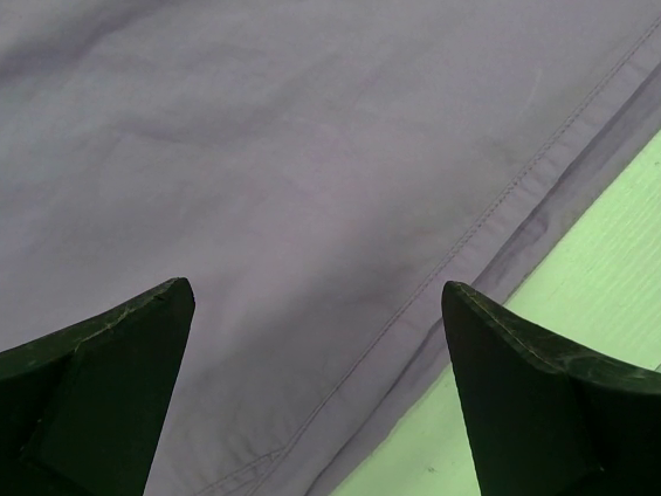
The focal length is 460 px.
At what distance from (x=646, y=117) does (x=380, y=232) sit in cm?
11.9

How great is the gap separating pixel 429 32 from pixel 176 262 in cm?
14.6

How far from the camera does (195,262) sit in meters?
0.204

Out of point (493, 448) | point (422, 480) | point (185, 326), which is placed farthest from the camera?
point (422, 480)

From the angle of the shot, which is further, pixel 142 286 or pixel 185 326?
pixel 142 286

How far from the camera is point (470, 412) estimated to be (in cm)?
11.9

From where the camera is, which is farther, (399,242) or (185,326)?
(399,242)

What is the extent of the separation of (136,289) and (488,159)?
0.538ft

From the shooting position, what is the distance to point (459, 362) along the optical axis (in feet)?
0.427

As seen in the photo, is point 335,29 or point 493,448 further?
point 335,29

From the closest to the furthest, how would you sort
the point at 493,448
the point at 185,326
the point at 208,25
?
the point at 493,448 < the point at 185,326 < the point at 208,25

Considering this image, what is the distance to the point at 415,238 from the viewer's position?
0.195 m

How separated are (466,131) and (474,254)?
5.1 cm

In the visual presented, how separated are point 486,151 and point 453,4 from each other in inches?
2.39

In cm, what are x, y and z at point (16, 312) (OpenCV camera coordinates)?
(-14.2, 2.9, 20.7)

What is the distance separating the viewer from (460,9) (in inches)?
7.19

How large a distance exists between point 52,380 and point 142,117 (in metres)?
0.140

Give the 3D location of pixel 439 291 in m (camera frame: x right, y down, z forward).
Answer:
(0.047, 0.019, 0.197)

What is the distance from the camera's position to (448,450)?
0.221 meters

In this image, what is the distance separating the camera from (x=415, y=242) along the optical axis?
0.196m

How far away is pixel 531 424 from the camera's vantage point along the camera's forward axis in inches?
3.28

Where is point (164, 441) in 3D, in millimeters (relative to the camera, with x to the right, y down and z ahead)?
(-78, 91, 216)

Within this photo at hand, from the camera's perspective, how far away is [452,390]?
215 millimetres
